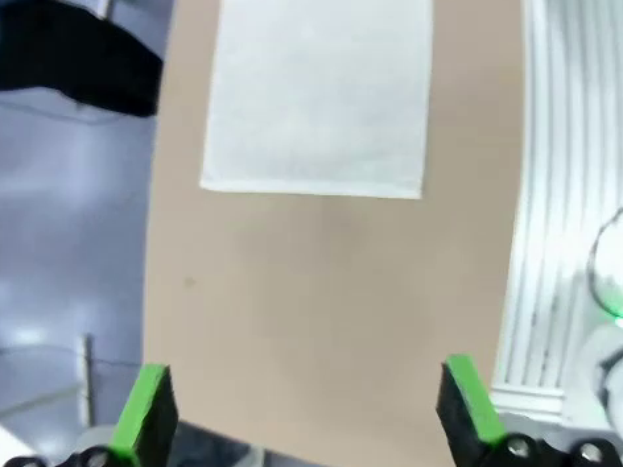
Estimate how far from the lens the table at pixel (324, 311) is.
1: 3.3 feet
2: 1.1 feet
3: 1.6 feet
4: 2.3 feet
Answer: 4
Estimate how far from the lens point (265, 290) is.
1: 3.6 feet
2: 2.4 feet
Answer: 2
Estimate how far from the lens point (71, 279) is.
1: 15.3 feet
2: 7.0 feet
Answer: 2
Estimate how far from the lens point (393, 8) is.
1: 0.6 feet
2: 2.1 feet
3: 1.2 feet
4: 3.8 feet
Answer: 2
